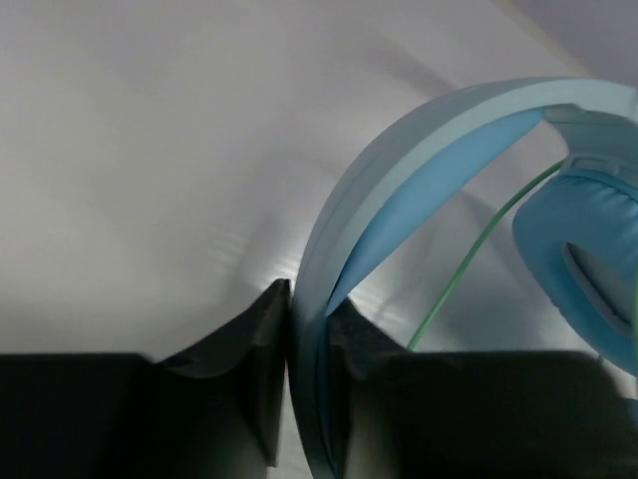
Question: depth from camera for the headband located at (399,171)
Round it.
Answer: 0.10 meters

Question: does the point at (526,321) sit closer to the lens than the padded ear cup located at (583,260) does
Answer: no

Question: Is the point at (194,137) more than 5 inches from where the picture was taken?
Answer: yes

